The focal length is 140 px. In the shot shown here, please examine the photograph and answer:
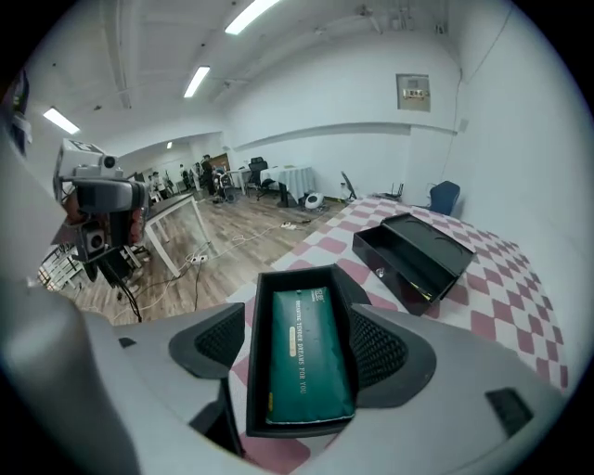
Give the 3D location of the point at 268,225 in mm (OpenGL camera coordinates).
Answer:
(-465, 169, -2295)

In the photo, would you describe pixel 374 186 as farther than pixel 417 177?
Yes

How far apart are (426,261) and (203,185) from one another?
5.969 meters

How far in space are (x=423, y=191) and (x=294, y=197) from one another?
2224 millimetres

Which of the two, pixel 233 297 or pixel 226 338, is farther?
pixel 233 297

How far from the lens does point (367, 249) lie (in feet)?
1.029

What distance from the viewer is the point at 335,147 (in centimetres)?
226.1

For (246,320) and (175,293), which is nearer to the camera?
(246,320)

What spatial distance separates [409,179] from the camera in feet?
5.679

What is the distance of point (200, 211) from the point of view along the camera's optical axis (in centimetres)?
325.8

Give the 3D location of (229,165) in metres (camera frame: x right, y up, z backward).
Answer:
(-2.489, 2.628, -4.602)

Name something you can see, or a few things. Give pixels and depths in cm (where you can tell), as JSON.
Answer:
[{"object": "container", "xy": [297, 276], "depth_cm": 21.6}, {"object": "green packet", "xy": [303, 326]}]

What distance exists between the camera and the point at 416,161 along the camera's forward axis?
1.543m

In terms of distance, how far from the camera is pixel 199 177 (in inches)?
171.49

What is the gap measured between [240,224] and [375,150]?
2629mm

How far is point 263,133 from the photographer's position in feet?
9.667

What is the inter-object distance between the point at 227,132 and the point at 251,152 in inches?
53.25

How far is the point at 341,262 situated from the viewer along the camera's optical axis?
35.2cm
